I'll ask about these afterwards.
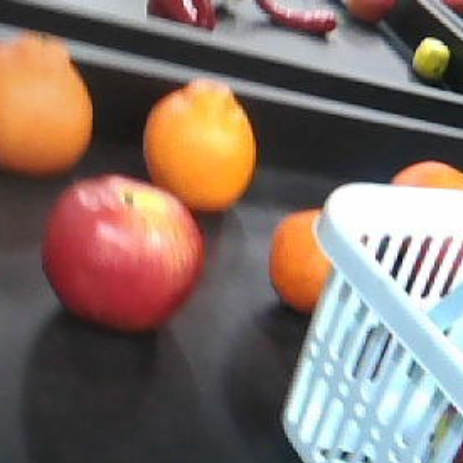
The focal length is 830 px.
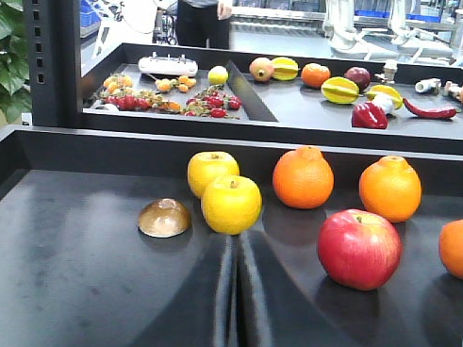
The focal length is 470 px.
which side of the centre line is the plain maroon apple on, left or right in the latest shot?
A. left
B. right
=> B
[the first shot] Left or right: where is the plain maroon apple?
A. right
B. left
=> B
